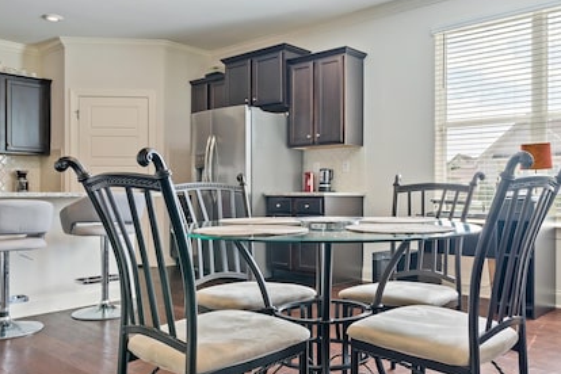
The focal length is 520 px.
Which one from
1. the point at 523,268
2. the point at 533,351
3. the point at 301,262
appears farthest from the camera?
the point at 301,262

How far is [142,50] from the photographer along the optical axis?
6.43 metres

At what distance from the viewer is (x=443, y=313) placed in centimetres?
173

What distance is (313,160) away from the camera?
559cm

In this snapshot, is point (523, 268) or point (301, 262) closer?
point (523, 268)

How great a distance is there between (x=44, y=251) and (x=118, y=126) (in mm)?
2737

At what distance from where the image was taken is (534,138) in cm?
398

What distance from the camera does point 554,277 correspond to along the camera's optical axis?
12.4 ft

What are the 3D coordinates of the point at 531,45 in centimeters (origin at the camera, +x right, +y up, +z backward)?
(202, 114, -401)

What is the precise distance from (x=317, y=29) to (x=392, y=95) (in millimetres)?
1241

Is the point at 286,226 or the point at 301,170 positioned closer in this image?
the point at 286,226

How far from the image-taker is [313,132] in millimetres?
5139

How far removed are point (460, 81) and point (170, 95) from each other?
11.7 feet

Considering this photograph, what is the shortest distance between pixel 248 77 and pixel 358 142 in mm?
1452

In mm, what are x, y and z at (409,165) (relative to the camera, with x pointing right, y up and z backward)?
(1204, 195, -4728)

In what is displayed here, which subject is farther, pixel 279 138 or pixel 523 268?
pixel 279 138

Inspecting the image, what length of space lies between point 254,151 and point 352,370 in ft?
11.9

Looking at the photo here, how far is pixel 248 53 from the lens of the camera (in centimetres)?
566

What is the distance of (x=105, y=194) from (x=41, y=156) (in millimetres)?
5806

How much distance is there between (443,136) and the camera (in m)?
4.52

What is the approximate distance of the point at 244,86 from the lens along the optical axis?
569 centimetres

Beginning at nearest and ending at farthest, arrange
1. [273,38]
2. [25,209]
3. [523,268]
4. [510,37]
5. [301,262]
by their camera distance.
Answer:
[523,268]
[25,209]
[510,37]
[301,262]
[273,38]

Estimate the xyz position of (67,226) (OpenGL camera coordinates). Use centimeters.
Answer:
(-147, -28, -376)
